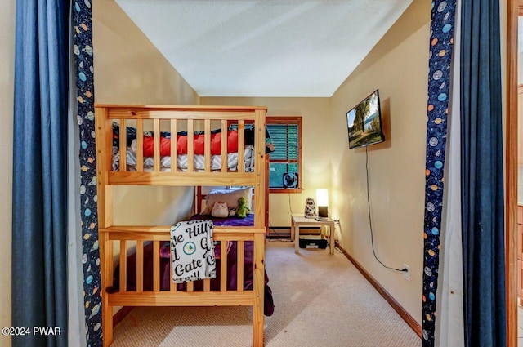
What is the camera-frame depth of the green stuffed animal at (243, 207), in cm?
300.0
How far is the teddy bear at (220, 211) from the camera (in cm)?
288.5
